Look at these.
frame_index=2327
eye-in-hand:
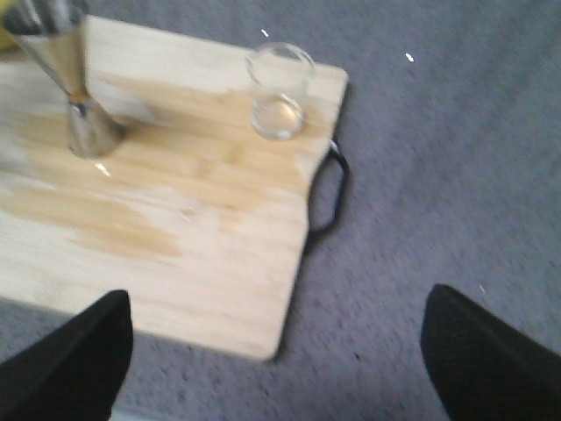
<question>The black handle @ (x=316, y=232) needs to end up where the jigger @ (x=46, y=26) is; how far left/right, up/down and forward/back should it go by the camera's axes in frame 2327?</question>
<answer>162 mm left / 124 mm up / 64 mm back</answer>
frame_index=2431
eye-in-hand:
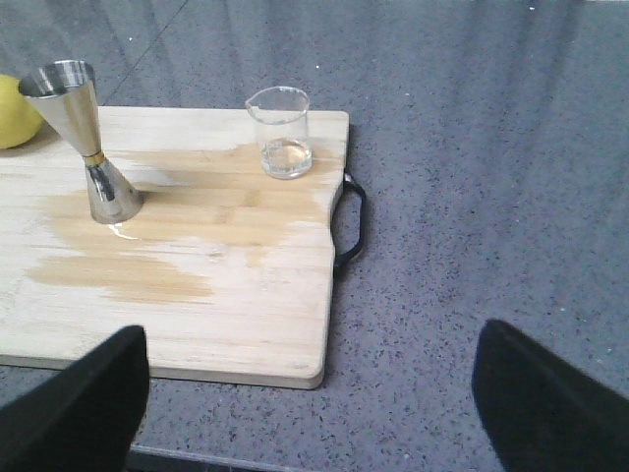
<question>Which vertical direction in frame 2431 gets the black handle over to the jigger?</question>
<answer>up</answer>
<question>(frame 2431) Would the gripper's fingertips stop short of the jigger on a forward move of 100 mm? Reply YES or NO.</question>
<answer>YES</answer>
